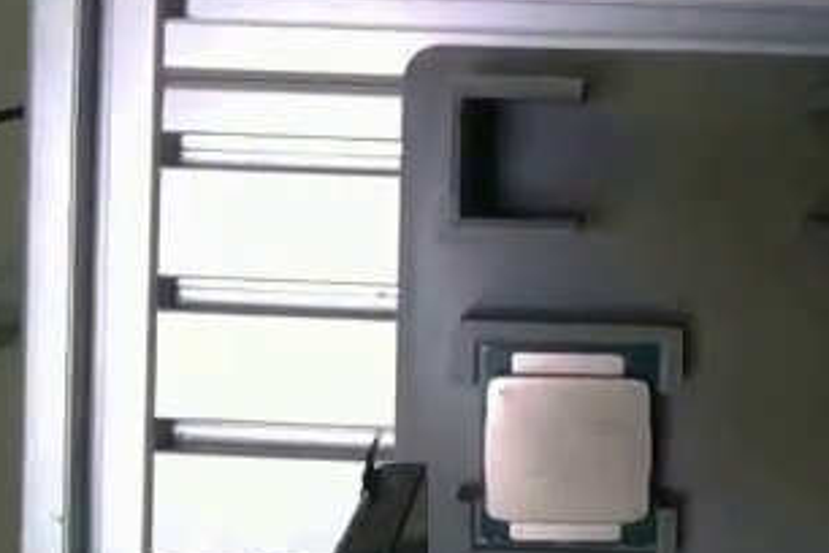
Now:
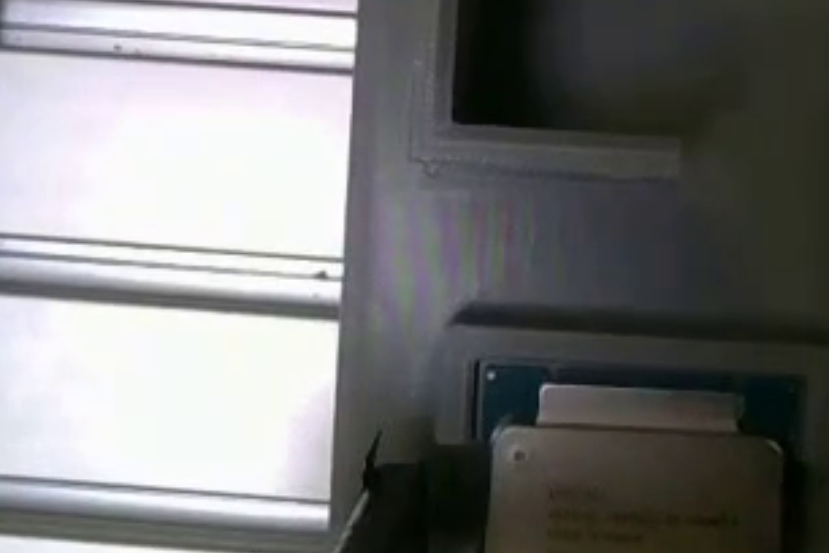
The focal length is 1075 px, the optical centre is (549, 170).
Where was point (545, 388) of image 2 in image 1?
[516, 356]
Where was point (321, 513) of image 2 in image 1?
[387, 438]
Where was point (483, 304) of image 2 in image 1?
[479, 309]
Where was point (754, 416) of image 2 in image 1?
[634, 366]
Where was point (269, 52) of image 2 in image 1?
[348, 164]
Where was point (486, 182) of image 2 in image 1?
[478, 238]
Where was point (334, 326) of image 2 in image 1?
[394, 325]
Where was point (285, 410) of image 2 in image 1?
[365, 375]
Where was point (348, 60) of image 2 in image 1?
[396, 168]
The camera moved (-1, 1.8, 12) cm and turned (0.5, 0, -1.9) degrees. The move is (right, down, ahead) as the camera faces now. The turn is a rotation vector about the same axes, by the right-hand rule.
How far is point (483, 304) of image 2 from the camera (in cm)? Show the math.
In image 1: (479, 309)
Lens distortion: small
With the camera's turn undone = (479, 309) rotated by (-0.5, 0, 1.9) degrees = (474, 316)
Shift in y = 316 - 304 = 12 px
Pixels from centre = 316 - 170 = 146 px
Depth = (focal length * move down - pixels from centre * move ahead) / shift = (1075 * 1.8 - 146 * 12) / 12 = (1935 - 1752) / 12 = 183 / 12 = 15.2 cm
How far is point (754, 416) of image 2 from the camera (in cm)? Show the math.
In image 1: (634, 366)
Lens distortion: small
With the camera's turn undone = (634, 366) rotated by (-0.5, 0, 1.9) degrees = (627, 378)
Shift in x = 627 - 754 = -127 px
Pixels from centre = 627 - 549 = 78 px
Depth = (focal length * move right - pixels from centre * move ahead) / shift = (1075 * (-1) - 78 * 12) / (-127) = (-1075 - 936) / (-127) = -2011 / (-127) = 15.8 cm
